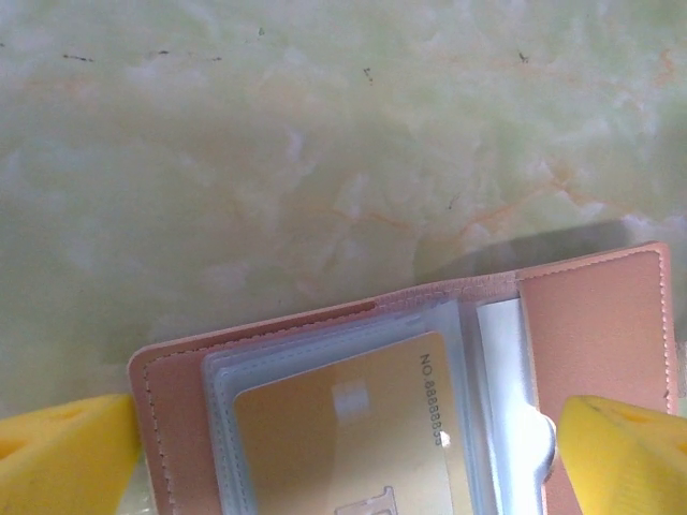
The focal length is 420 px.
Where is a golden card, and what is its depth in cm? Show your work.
Location: (356, 435)
Opposite edges: (245, 451), (459, 422)
Apparent size = √((459 - 245)² + (451 - 422)²) = 216 px
True size ≈ 5.6 cm
Distance = focal length · true size / apparent size = 420 · 5.6 / 216 = 10.9 cm
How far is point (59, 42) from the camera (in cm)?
8.8
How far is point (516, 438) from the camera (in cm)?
12.0
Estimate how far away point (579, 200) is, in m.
0.14
